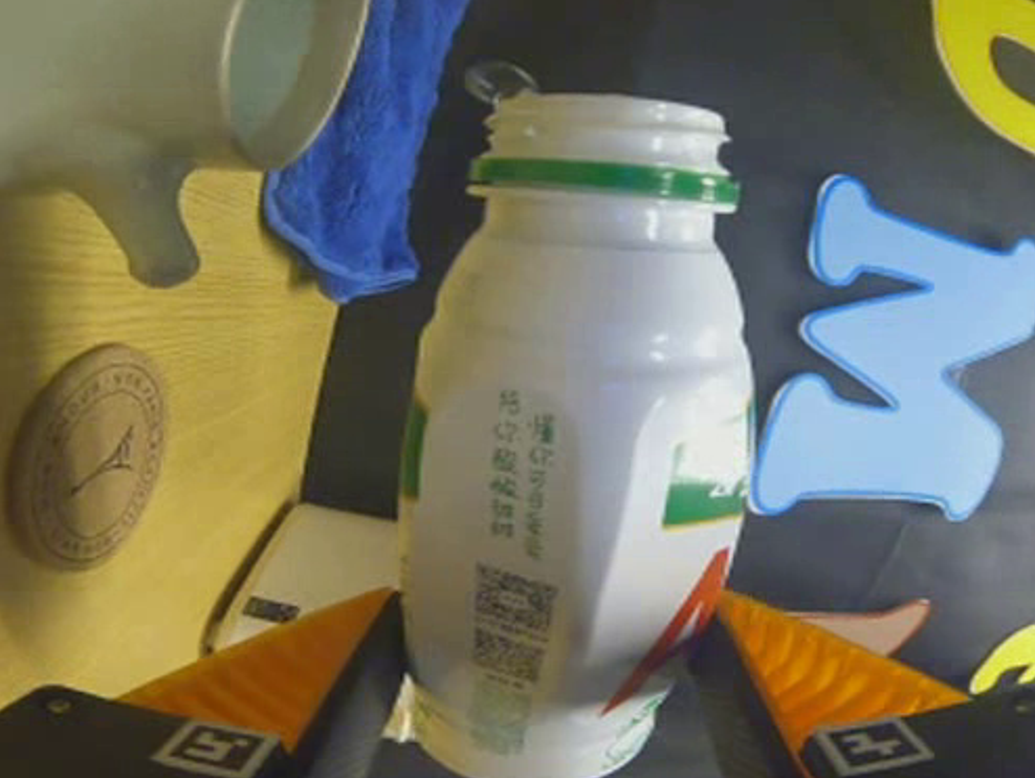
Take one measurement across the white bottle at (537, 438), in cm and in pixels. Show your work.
True size: about 5.6 cm
Endpoints: (407, 427), (749, 458)
Apparent size = sqrt((749 - 407)^2 + (458 - 427)^2) = 343 px
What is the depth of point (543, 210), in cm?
8.9
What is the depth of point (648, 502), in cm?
9.2
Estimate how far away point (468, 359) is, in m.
0.093
